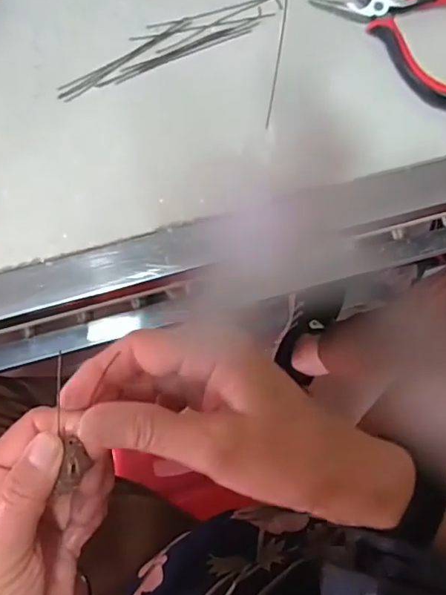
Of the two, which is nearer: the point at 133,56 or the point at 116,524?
the point at 133,56

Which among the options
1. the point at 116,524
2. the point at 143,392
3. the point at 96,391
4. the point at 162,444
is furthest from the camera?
the point at 116,524

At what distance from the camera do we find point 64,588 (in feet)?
0.783

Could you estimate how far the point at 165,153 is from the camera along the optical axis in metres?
0.349

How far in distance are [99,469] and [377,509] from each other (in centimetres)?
12.5

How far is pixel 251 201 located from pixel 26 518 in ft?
0.762

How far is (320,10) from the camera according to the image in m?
0.369

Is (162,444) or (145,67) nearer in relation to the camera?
(162,444)

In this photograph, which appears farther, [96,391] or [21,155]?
[21,155]

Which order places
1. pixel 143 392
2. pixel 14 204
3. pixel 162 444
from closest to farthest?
pixel 162 444 → pixel 143 392 → pixel 14 204

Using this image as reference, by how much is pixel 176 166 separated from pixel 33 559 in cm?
24.5

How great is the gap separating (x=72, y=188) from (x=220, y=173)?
0.096m

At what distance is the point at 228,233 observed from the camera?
349mm

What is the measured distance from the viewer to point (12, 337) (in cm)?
53.2

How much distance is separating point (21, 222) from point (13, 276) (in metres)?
0.034

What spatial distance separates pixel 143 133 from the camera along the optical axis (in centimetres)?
34.9

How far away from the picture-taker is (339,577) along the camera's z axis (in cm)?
20.8

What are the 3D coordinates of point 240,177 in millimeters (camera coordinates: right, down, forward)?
(11, -78, 350)

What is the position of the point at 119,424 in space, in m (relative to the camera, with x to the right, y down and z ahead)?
(-0.043, 0.053, 0.212)

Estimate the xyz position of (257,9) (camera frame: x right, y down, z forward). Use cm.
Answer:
(2.3, -19.3, 36.8)

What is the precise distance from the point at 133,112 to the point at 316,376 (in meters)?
0.595

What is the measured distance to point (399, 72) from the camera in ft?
1.189

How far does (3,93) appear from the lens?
343 millimetres
